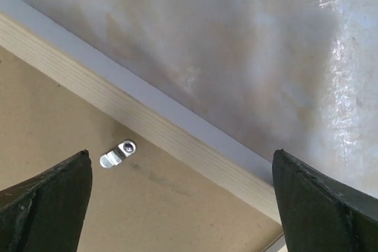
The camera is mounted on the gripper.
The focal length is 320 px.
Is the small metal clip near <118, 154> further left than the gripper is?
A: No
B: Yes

B

